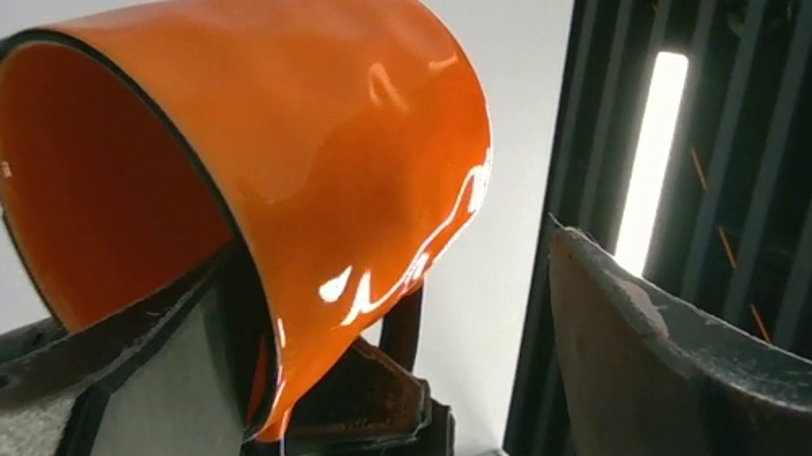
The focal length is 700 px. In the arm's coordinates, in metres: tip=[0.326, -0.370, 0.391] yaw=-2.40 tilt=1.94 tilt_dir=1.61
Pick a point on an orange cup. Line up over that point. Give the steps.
Orange cup: at (262, 114)
Spot straight below the gripper: (404, 245)
Gap right in the image ≈ 0.014 m (measured in the arm's xy plane; from this camera angle, the point appears left of the landing spot)
Gap up in the image ≈ -0.029 m (measured in the arm's xy plane; from this camera angle, the point appears above the landing spot)
Image right, in the arm's axes = (cos(yaw), sin(yaw)) = (cos(-2.40), sin(-2.40)) = (-0.737, -0.675)
Image up, in the arm's axes = (-sin(yaw), cos(yaw)) = (0.675, -0.737)
Move = gap right · image right + gap up · image up = 0.014 · (-0.737, -0.675) + (-0.029) · (0.675, -0.737) = (-0.030, 0.012) m
Target = tip + move = (0.326, -0.370) + (-0.030, 0.012) = (0.296, -0.358) m
Length of the move = √((-0.030)² + 0.012²) = 0.032 m
Lined up to begin with (within 0.02 m)? 0.032 ≥ 0.02, so no
